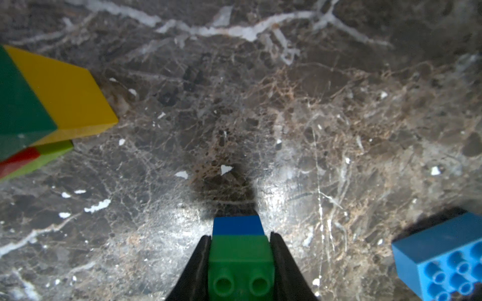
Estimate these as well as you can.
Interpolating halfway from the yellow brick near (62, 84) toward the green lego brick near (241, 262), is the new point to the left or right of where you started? right
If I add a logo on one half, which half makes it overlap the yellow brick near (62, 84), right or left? left
